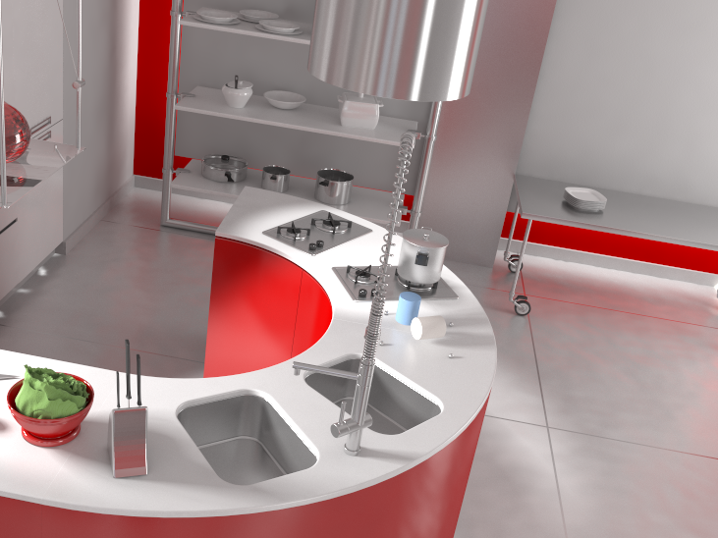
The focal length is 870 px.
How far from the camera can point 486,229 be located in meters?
5.93

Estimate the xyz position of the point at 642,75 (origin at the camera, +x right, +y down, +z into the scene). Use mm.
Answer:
(1751, -1199, 5491)

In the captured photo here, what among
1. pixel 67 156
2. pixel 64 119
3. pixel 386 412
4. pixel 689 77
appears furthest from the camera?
pixel 689 77

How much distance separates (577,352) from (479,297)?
2.45ft

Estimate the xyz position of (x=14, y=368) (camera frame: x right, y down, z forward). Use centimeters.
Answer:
(-106, 31, 262)

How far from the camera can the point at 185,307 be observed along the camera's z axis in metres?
4.90

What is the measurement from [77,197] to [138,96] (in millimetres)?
1149

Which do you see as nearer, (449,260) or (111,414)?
(111,414)

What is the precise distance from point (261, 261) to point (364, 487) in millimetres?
1553

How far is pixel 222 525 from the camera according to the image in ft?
7.32

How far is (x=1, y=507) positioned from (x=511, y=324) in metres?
3.66

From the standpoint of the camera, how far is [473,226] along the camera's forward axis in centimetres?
593

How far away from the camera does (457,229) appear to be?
19.5 feet

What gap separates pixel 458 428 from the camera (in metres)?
2.70

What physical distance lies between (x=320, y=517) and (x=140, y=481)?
0.49 m

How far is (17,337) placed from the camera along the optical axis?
4369 millimetres

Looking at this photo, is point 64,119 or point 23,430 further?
point 64,119

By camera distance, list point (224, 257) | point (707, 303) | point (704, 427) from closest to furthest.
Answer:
point (224, 257) → point (704, 427) → point (707, 303)

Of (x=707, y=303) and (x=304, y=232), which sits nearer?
(x=304, y=232)

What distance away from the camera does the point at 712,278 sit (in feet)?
20.7

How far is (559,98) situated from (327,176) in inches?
61.0

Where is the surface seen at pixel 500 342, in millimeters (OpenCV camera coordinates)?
(818, 425, 5101)

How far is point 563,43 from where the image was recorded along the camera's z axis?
215 inches
